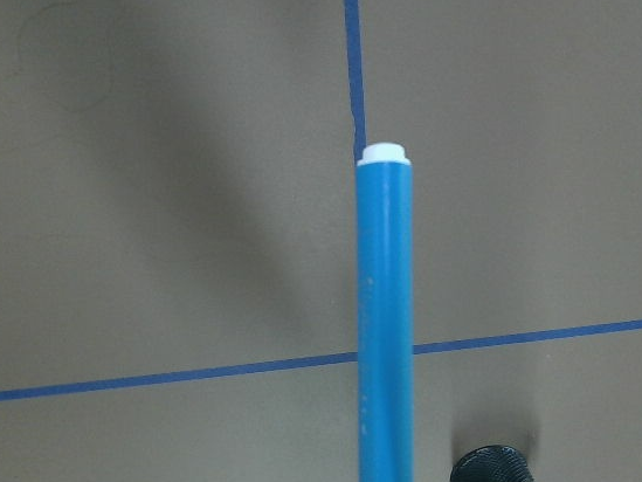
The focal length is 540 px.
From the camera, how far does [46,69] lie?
38.3 cm

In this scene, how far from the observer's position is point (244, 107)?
0.394 metres

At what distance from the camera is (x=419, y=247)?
433 millimetres

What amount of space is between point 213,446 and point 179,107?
30.5 centimetres

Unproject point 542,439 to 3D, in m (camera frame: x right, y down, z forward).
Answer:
(0.215, 0.193, 0.514)

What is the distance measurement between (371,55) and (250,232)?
0.532 feet

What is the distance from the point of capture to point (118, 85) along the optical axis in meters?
0.387

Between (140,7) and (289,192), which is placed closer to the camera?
(140,7)

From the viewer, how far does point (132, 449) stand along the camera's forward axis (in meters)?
0.498

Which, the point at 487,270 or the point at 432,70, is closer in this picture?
the point at 432,70

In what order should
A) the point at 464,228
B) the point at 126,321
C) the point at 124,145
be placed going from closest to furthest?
the point at 124,145 < the point at 464,228 < the point at 126,321

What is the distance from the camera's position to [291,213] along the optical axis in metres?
0.428

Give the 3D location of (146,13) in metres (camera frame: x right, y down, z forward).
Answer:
(-0.117, -0.153, 0.369)

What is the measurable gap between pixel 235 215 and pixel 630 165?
31.2 cm

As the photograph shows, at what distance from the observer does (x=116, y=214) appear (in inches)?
16.73

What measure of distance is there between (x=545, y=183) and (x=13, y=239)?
0.421 m

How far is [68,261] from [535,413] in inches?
17.18

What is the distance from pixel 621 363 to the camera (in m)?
0.482

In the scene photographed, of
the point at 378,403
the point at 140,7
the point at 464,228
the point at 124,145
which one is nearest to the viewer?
the point at 378,403

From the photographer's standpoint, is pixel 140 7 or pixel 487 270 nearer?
pixel 140 7

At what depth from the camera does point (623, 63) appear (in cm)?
38.6

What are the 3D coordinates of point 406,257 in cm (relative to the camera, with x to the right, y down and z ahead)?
(2.3, 0.5, 14.5)

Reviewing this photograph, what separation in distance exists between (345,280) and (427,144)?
0.131 m
